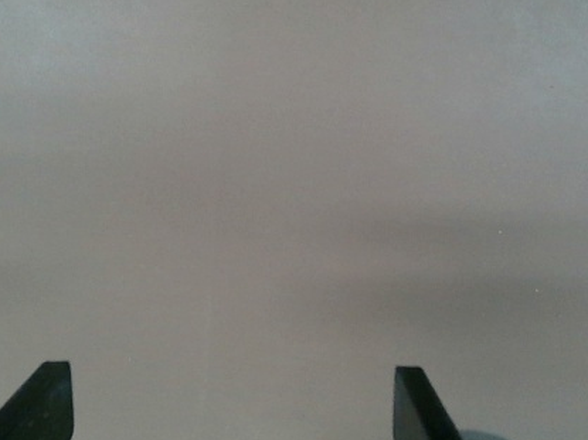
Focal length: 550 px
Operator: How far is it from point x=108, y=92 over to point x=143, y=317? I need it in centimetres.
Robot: 23.7
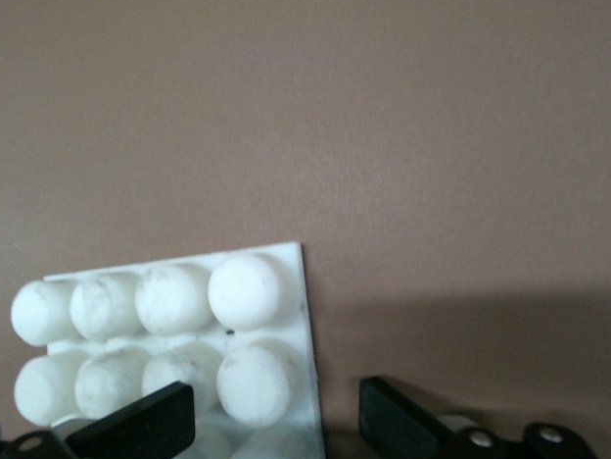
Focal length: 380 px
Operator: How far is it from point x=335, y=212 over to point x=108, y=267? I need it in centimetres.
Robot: 11.4
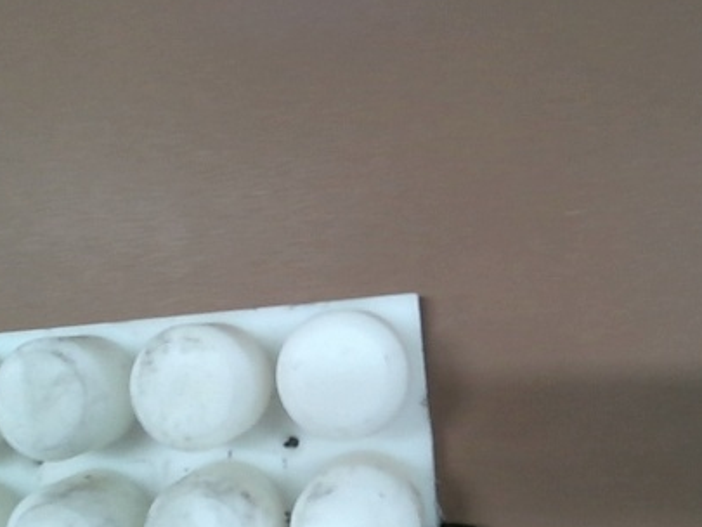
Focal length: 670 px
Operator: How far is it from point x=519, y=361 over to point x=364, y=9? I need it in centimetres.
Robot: 9.2
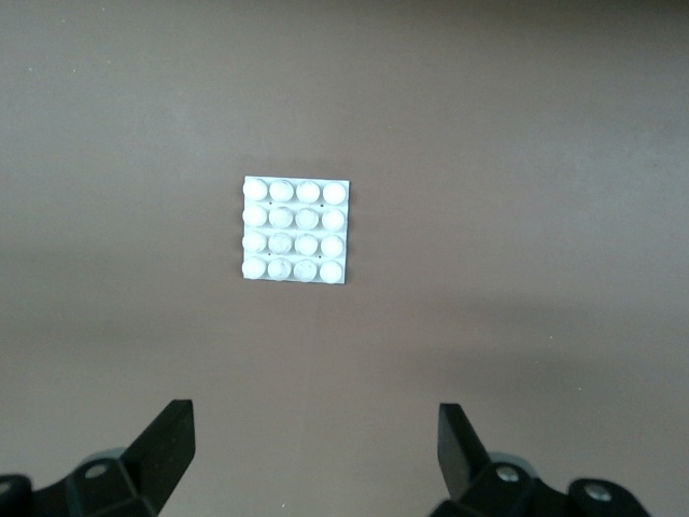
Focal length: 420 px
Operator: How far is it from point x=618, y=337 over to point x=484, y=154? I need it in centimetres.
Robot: 28.6
